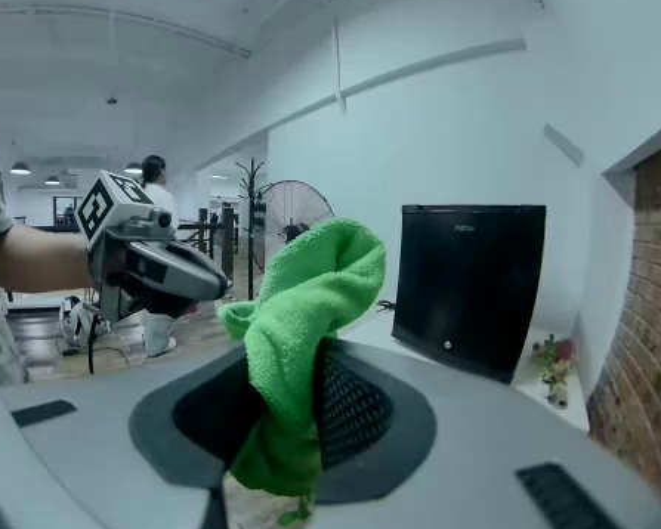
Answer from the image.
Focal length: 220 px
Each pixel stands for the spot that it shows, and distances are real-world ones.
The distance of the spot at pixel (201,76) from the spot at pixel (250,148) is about 1.57 meters.
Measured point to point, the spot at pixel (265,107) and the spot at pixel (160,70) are 2.13 meters apart.
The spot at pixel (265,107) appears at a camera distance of 1.94 meters.
